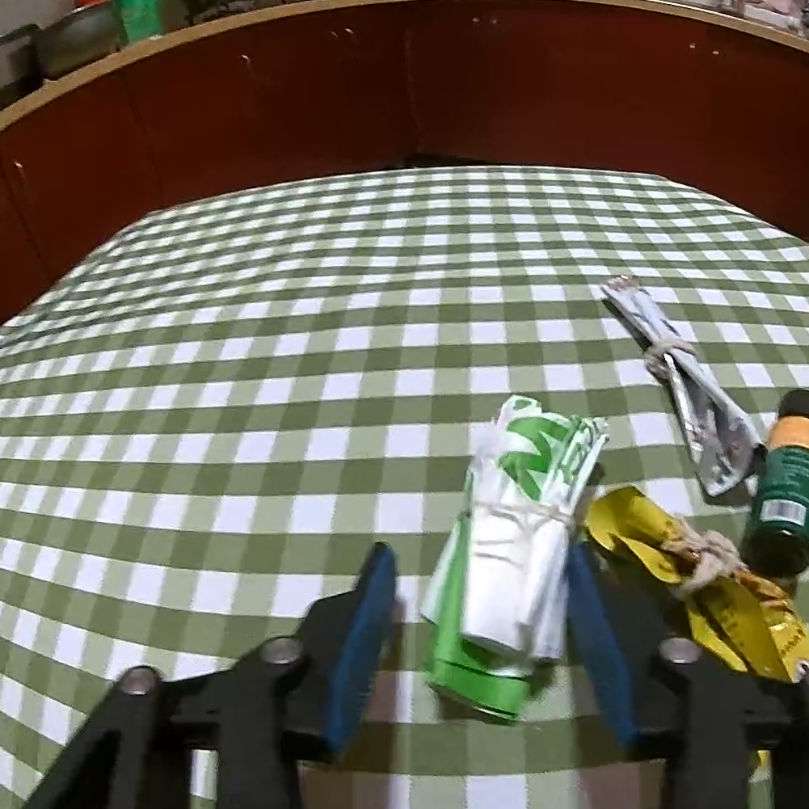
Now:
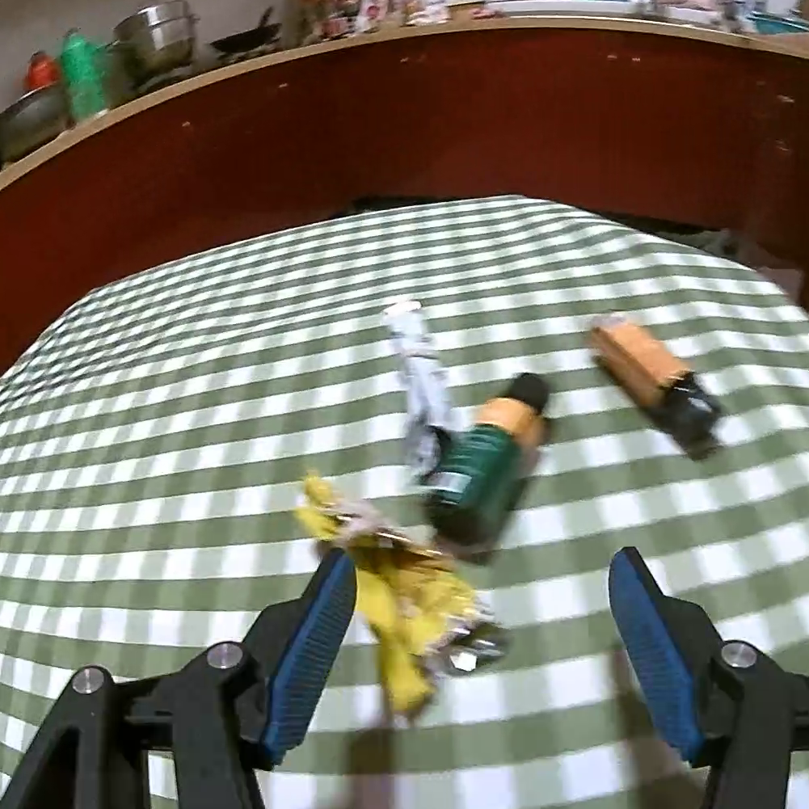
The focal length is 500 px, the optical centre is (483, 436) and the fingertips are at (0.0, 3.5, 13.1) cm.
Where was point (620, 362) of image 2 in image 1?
out of view
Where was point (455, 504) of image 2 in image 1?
[789, 533]
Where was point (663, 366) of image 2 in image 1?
out of view
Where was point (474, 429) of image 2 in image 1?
[782, 450]
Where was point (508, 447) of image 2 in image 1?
out of view
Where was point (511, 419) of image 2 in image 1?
out of view
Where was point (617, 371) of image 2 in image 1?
out of view
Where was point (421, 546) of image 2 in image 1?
[764, 583]
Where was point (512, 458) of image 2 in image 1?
out of view
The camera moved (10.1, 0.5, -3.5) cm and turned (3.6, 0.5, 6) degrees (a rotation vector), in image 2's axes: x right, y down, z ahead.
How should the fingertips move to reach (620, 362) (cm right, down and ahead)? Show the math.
Match in image 1: out of view, so can't triangulate
Depth by eye ≈ 20.6 cm
Right of the camera ≈ 5.8 cm
Down from the camera ≈ -3.1 cm
Offset = (right, down, depth) − fingertips = (5.8, -3.1, 20.6) − (0.0, 3.5, 13.1) = (5.8, -6.6, 7.5) cm
Between the fingers? no
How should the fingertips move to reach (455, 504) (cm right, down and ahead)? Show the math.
Match in image 1: (789, 533)
Lens distortion: too large to triangulate
Depth by eye ≈ 15.3 cm
Right of the camera = (x − centre x) × depth ÷ focal length = (455 − 483) × 15.3 ÷ 500 = -0.9 cm
Down from the camera = (y − centre y) × depth ÷ focal length = (504 − 436) × 15.3 ÷ 500 = 2.1 cm
Offset = (right, down, depth) − fingertips = (-0.9, 2.1, 15.3) − (0.0, 3.5, 13.1) = (-0.9, -1.4, 2.2) cm
Between the fingers? no
